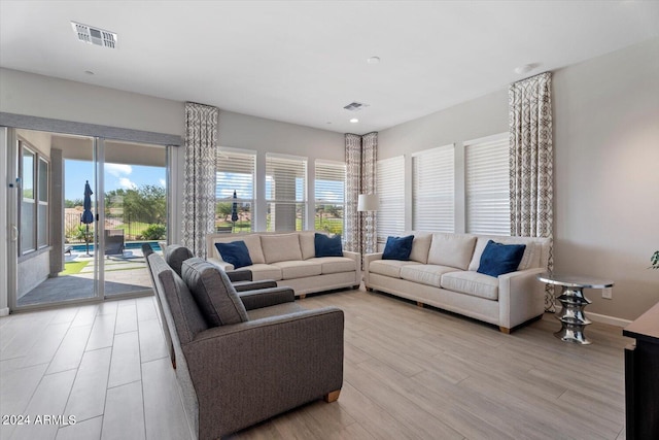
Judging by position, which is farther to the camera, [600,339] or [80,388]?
[600,339]

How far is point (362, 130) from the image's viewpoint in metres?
6.22

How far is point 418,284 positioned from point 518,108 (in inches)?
104

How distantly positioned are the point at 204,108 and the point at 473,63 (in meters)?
3.84

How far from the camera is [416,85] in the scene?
13.3 feet

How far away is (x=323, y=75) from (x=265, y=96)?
1.08 m

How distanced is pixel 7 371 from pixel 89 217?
2.43 meters

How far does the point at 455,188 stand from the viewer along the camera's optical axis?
15.9 feet

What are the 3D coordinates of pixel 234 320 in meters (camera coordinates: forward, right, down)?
(1.62, -0.51, 0.54)

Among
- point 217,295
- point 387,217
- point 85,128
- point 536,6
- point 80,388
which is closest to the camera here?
point 217,295

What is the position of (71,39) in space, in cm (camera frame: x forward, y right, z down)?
(298, -255, -178)

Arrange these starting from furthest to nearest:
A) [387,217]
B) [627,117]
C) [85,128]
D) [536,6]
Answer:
[387,217]
[85,128]
[627,117]
[536,6]

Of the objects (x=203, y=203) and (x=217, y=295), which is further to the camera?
(x=203, y=203)

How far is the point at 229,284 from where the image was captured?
1.70m

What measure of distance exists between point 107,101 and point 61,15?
5.45 feet

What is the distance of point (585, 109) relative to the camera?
346 cm

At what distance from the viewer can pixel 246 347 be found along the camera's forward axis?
1562mm

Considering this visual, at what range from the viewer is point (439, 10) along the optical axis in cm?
257

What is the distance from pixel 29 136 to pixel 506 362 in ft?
19.5

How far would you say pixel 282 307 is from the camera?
2387 millimetres

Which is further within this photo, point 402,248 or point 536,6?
point 402,248

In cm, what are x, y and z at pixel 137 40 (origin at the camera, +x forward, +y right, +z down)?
(299, -190, -178)

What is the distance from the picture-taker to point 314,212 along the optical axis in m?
6.02
